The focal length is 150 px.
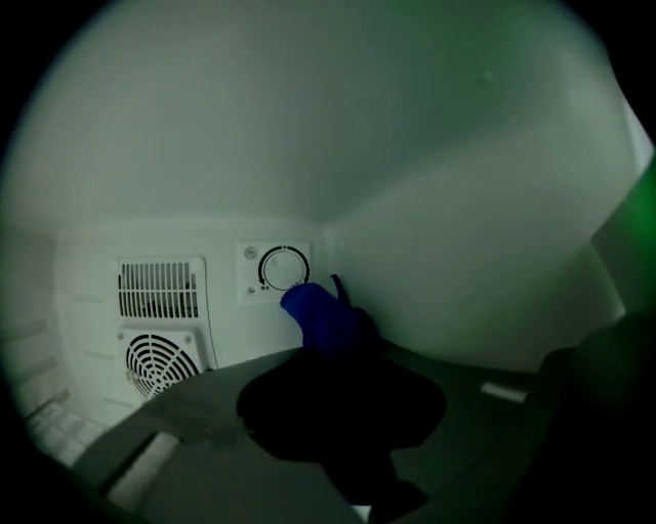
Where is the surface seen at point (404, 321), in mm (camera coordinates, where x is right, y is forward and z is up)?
(42, 83, -33)

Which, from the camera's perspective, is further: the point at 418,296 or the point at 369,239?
the point at 369,239

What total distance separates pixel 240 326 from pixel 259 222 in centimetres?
9.1

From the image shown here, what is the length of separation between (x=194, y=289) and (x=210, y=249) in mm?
36

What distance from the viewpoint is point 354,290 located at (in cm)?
12.6

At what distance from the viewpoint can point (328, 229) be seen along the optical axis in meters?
0.14

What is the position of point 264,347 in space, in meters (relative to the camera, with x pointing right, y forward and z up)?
(-0.060, 0.121, -0.072)

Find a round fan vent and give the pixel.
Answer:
(159, 358)

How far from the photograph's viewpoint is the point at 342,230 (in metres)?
0.14

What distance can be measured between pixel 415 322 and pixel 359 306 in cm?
5.1

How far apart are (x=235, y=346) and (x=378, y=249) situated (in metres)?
0.14

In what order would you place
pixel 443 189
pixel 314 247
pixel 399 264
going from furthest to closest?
pixel 314 247, pixel 399 264, pixel 443 189

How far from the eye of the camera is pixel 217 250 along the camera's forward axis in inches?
4.37

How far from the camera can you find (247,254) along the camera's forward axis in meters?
0.12

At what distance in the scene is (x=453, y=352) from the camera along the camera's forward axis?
6.0 cm

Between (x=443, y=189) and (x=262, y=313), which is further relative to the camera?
(x=262, y=313)

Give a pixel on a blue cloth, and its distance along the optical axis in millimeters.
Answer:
(316, 315), 96 millimeters

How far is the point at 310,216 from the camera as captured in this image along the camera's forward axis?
0.13m

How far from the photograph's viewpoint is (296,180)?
0.276ft

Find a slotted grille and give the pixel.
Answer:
[156, 290]

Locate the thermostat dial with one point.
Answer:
(283, 269)
